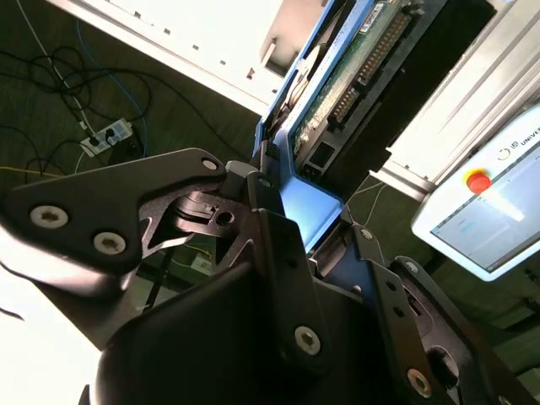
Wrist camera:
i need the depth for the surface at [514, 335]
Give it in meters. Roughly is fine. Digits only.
1.95
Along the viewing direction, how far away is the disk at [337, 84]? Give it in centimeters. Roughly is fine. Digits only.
13
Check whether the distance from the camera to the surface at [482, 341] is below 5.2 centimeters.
No.
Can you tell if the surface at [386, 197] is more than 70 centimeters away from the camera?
Yes.
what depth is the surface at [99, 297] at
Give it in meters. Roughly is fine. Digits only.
0.07
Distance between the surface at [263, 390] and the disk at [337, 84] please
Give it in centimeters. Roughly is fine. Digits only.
11
